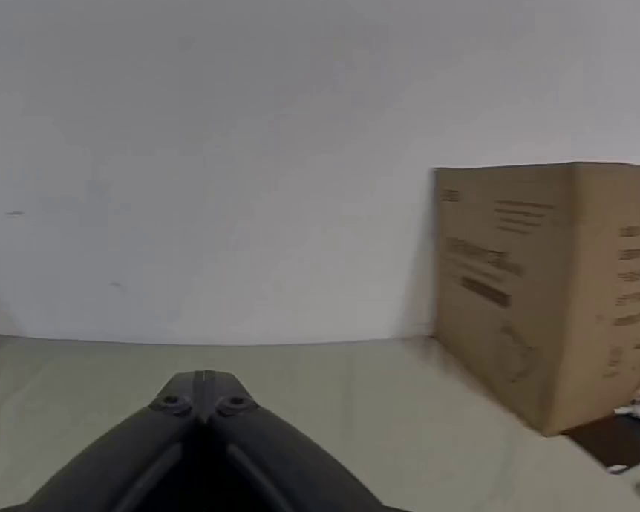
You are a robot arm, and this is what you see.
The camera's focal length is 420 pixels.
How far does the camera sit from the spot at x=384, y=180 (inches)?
roughly 47.3 inches
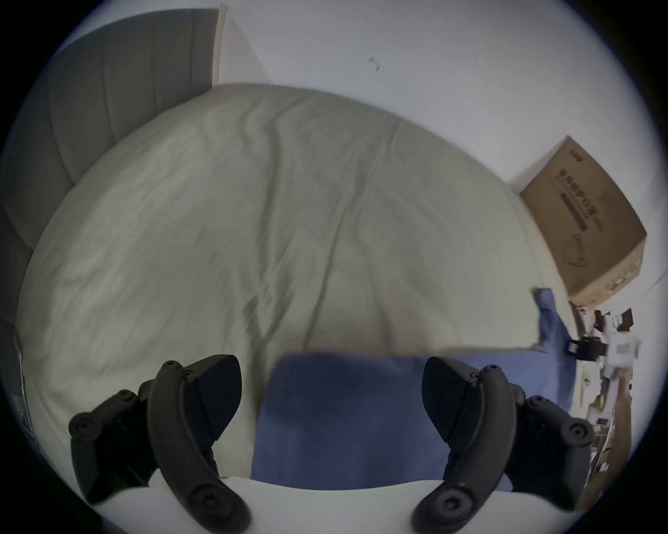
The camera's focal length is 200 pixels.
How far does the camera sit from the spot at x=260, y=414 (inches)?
roughly 3.9 inches
